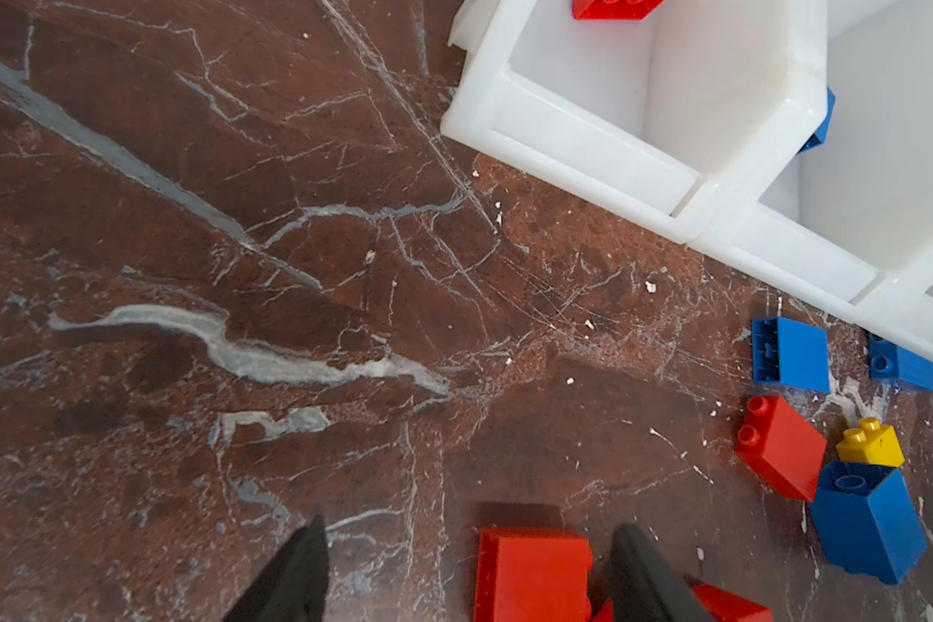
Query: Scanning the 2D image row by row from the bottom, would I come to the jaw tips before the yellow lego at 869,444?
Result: Yes.
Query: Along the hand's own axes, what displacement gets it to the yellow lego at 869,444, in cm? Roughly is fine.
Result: right by 22; down by 12; forward by 14
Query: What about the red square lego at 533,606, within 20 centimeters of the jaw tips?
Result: Yes.
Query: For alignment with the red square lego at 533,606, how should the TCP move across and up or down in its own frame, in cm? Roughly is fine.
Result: right by 2; down by 9
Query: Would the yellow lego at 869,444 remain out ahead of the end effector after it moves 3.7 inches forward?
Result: Yes.
